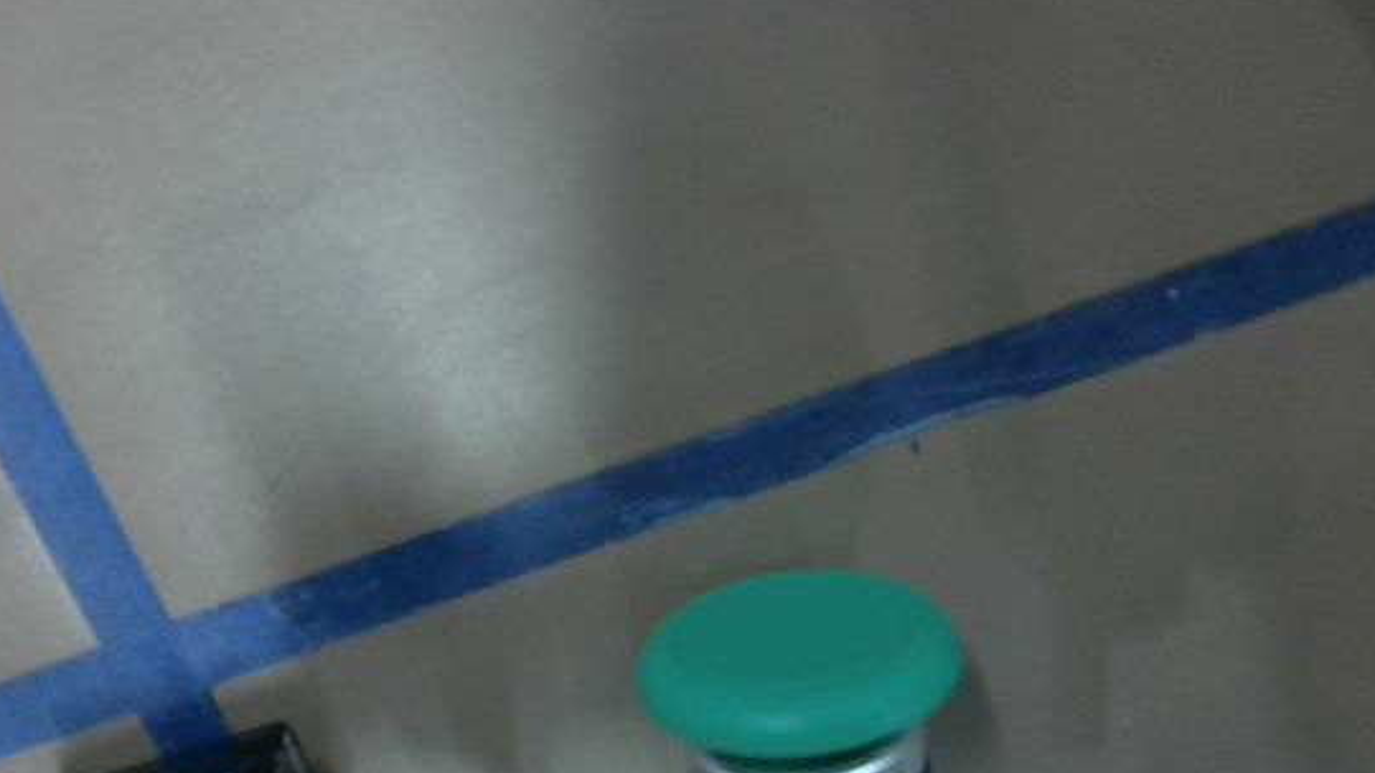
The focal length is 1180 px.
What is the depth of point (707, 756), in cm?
14.0
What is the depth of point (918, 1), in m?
0.14
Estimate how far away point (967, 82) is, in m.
0.15
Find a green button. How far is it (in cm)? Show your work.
Position in the image: (794, 662)
Edge pixels: (636, 675), (958, 656)
Apparent size = √((958 − 636)² + (675 − 656)²) = 323 px
Actual size ≈ 3.8 cm
Depth = focal length × actual size ÷ apparent size = 1180 × 3.8 ÷ 323 = 13.9 cm
